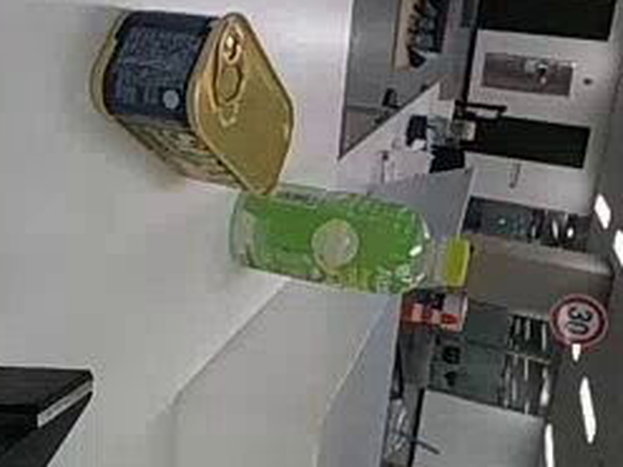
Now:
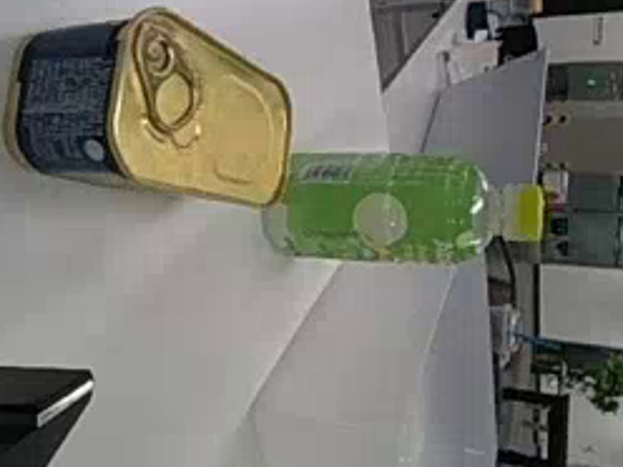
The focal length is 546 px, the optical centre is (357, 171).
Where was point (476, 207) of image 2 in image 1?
[415, 250]
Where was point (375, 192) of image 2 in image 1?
[336, 218]
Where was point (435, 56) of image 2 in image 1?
[376, 152]
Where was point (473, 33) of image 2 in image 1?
[412, 142]
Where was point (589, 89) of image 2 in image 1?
[499, 227]
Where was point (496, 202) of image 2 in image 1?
[432, 249]
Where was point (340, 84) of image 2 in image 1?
[311, 137]
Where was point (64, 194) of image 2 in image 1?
[110, 138]
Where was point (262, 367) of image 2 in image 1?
[196, 361]
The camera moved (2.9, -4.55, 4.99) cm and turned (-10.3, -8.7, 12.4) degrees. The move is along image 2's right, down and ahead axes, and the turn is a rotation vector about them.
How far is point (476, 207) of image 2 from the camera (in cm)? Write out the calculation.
In image 1: (415, 250)
Lens distortion: small
Without the rotation = (415, 250) rotated by (10.3, 8.7, -12.4) degrees = (505, 129)
Parallax in y = 129 - 207 = -78 px
Pixels from centre = 129 - 171 = -42 px
Depth = (focal length * move down - pixels from centre * move ahead) / parallax = (546 * (-4.55) - (-42) * 4.99) / (-78) = (-2484.3 - (-209.58)) / (-78) = -2274.72 / (-78) = 29.2 cm
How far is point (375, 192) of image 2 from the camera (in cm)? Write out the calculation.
In image 1: (336, 218)
Lens distortion: small
Without the rotation = (336, 218) rotated by (10.3, 8.7, -12.4) degrees = (419, 115)
Parallax in y = 115 - 192 = -77 px
Pixels from centre = 115 - 171 = -56 px
Depth = (focal length * move down - pixels from centre * move ahead) / parallax = (546 * (-4.55) - (-56) * 4.99) / (-77) = (-2484.3 - (-279.44)) / (-77) = -2204.86 / (-77) = 28.6 cm
